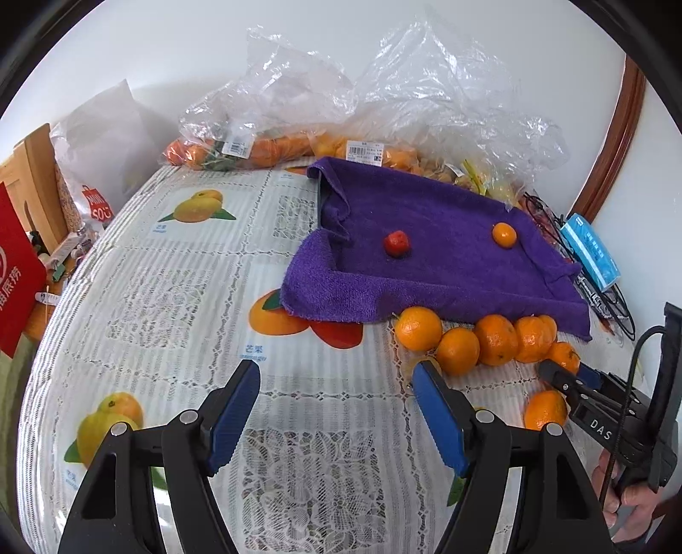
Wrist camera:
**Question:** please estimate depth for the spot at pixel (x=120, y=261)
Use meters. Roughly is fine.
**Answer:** I'd estimate 0.18 m.

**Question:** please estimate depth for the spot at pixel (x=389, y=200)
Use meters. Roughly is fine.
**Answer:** I'd estimate 0.31 m.

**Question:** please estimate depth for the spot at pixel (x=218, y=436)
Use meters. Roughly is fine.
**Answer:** I'd estimate 0.07 m.

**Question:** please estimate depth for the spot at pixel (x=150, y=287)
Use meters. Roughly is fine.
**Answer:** I'd estimate 0.17 m.

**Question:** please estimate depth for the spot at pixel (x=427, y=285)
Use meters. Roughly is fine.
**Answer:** I'd estimate 0.18 m.

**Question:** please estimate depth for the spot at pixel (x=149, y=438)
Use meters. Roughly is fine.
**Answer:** I'd estimate 0.06 m.

